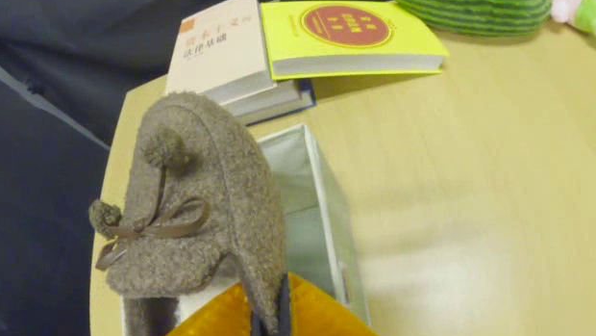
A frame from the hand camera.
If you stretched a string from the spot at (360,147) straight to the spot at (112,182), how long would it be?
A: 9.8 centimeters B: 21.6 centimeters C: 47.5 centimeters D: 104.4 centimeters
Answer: C
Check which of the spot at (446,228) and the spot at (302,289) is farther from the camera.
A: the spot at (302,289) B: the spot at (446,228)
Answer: B
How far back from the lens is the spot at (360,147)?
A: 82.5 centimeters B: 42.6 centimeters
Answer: B
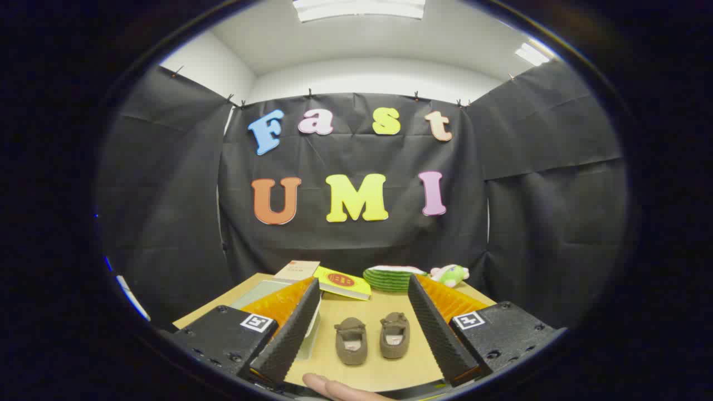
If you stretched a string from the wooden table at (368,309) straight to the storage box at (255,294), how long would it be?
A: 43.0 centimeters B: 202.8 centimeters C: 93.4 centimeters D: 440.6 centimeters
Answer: A
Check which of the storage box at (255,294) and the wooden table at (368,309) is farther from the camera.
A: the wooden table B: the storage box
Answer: A
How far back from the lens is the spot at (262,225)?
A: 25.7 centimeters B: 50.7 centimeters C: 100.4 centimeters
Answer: C
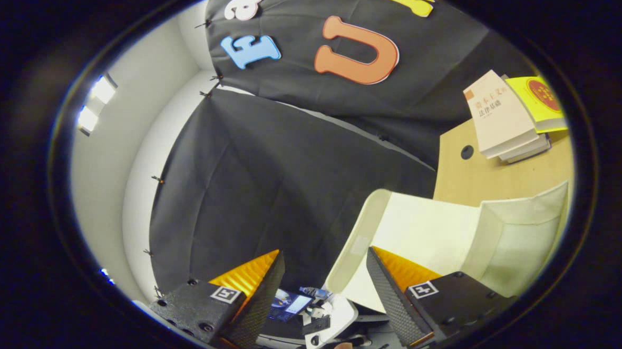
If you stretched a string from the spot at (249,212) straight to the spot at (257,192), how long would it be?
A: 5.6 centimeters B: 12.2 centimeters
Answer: B
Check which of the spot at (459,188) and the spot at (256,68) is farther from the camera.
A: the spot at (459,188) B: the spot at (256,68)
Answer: B
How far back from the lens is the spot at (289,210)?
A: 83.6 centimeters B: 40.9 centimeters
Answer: A
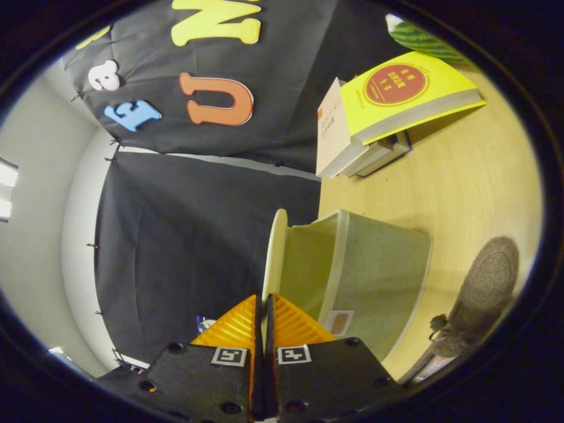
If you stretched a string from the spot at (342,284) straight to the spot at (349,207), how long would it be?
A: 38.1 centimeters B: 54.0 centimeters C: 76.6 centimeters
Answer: A
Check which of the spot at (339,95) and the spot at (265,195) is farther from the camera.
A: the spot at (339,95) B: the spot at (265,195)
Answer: B
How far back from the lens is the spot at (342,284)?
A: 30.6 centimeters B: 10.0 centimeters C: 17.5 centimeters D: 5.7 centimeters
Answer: C
